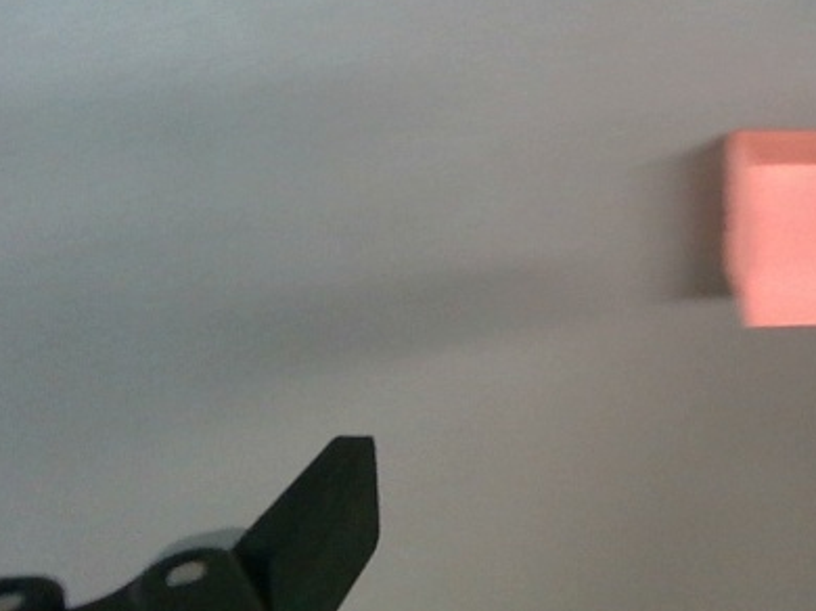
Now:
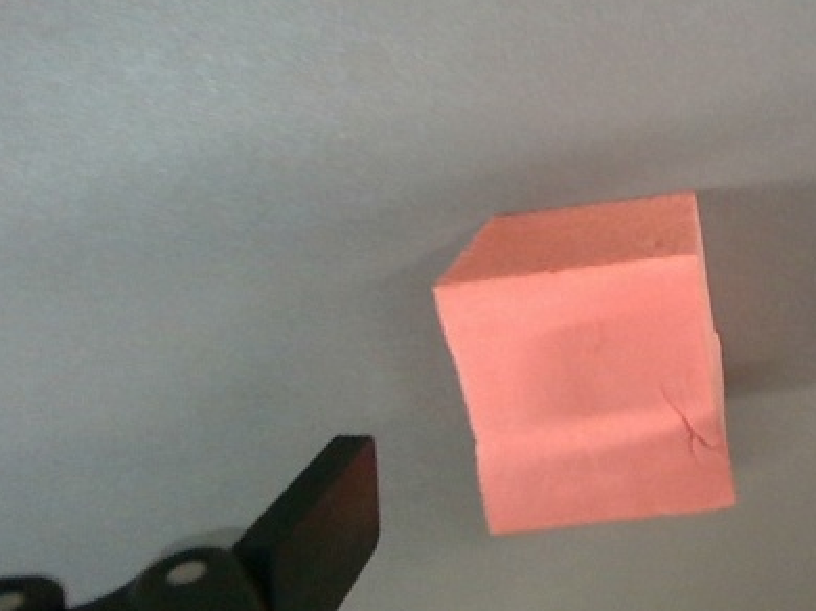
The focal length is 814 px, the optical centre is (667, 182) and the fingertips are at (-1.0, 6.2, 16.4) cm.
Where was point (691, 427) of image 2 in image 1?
out of view
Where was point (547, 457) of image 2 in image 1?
[797, 281]
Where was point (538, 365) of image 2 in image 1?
[802, 223]
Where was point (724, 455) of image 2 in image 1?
out of view
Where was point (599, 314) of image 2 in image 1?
out of view
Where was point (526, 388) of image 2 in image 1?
[792, 236]
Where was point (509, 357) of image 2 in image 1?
[786, 215]
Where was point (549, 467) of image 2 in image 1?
[797, 287]
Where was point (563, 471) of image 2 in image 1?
[806, 291]
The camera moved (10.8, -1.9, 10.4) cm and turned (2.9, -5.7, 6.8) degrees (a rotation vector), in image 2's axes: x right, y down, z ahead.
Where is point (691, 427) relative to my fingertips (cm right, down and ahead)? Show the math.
Same point in image 1: out of view, so can't triangulate
Depth ≈ 18.1 cm
Right of the camera = (x − centre x) × depth ÷ focal length = (691 − 667) × 18.1 ÷ 814 = 0.5 cm
Down from the camera = (y − centre y) × depth ÷ focal length = (427 − 182) × 18.1 ÷ 814 = 5.4 cm
Offset = (right, down, depth) − fingertips = (0.5, 5.4, 18.1) − (-1.0, 6.2, 16.4) = (1.5, -0.8, 1.7) cm
Is that point where the fingertips would close? no
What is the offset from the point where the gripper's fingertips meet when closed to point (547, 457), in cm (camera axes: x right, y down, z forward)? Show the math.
Same point in image 1: (797, 281)
Lens distortion: small
With the camera's turn undone = (797, 281) rotated by (-2.9, 5.7, -6.8) degrees = (896, 304)
Parallax in x = 896 − 547 = 349 px
Pixels from centre = 896 − 667 = 229 px
Depth = (focal length × move right − pixels from centre × move ahead) ÷ parallax = (814 × 10.8 − 229 × 10.4) ÷ 349 = (8791.2 − 2381.6) ÷ 349 = 6409.6 ÷ 349 = 18.4 cm
Right of the camera = (x − centre x) × depth ÷ focal length = (547 − 667) × 18.4 ÷ 814 = -2.7 cm
Down from the camera = (y − centre y) × depth ÷ focal length = (457 − 182) × 18.4 ÷ 814 = 6.2 cm
Offset = (right, down, depth) − fingertips = (-2.7, 6.2, 18.4) − (-1.0, 6.2, 16.4) = (-1.7, 0.0, 2.0) cm
Is that point where the fingertips would close? no
